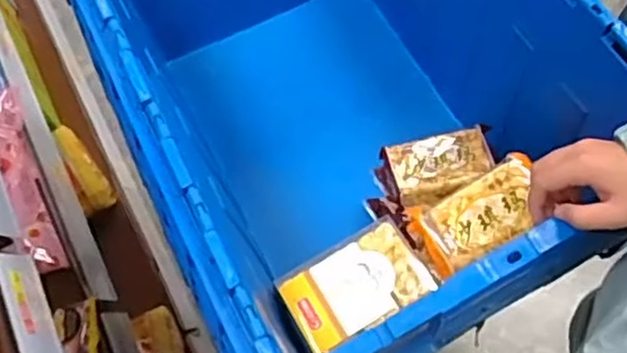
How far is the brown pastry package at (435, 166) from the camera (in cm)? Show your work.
Endpoints: (381, 182), (493, 156)
Real span ≈ 13.7 cm
Span in pixels = √((493 - 381)² + (182 - 156)²) = 115 px
Focal length ≈ 680 px
Depth = focal length × real span / span in pixels = 680 × 13.7 / 115 = 81.0 cm
